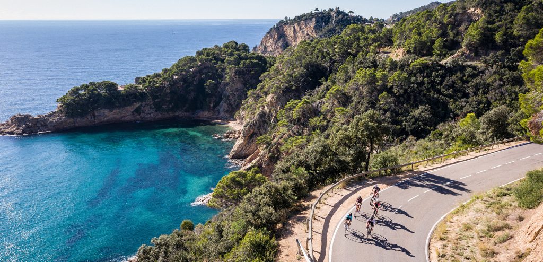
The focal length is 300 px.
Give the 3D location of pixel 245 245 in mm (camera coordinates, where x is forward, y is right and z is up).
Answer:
(15672, -1383, -6022)

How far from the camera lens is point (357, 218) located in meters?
18.7

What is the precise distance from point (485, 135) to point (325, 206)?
25339 millimetres

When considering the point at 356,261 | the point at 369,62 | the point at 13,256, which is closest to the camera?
the point at 356,261

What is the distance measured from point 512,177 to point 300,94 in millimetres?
49606

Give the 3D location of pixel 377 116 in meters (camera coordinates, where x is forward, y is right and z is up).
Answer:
(27.36, 9.73, 1.34)

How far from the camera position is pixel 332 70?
70.2 m

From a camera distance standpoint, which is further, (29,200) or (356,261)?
(29,200)

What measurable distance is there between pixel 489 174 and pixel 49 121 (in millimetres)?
93914

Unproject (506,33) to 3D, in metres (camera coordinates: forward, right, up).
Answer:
(47.22, 37.34, 15.45)

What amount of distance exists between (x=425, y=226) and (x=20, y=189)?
61279 millimetres

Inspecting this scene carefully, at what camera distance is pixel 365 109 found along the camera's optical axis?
163 ft

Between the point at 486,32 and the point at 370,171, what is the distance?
41.1 meters

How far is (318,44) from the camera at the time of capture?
78125 mm

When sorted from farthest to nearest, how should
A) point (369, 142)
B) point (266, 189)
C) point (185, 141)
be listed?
point (185, 141) → point (369, 142) → point (266, 189)

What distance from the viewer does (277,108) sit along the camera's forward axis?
68250mm

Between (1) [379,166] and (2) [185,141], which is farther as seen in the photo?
(2) [185,141]

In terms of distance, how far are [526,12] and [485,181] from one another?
133ft

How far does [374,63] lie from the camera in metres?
58.5

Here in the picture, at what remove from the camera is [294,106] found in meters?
61.1

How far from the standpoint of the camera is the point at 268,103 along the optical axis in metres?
70.9

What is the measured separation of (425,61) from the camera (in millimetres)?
50938

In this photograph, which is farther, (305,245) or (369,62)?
(369,62)
